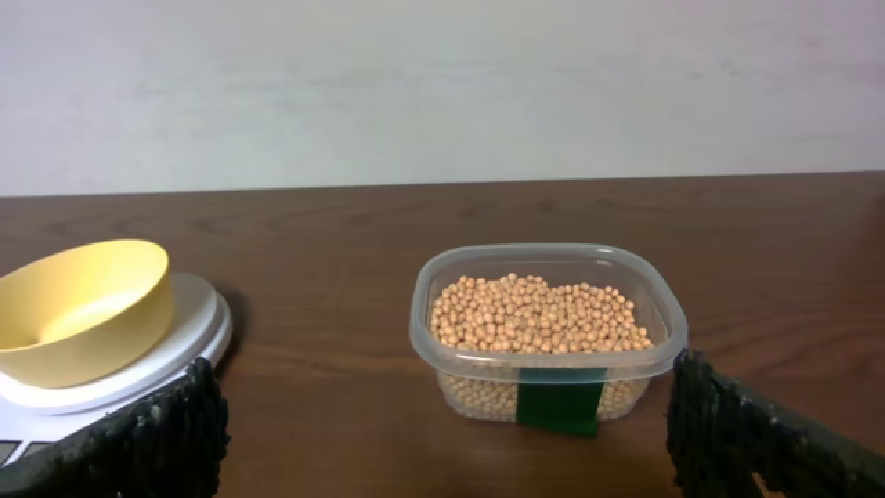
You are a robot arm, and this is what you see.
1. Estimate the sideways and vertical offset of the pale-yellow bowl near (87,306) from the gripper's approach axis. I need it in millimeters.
265 mm left / 108 mm down
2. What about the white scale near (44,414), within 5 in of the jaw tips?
no
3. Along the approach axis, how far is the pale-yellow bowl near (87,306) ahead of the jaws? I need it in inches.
approximately 8.3 in
